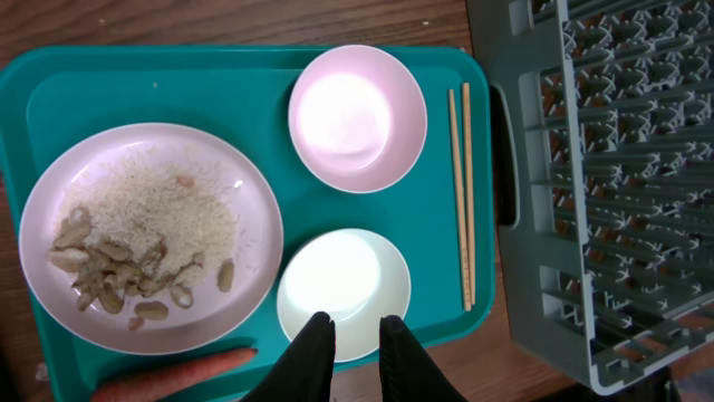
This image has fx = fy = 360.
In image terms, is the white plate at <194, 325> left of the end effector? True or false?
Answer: True.
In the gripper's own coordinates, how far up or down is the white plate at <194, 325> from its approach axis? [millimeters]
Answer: down 160
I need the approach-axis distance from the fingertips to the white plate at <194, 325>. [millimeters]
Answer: 161
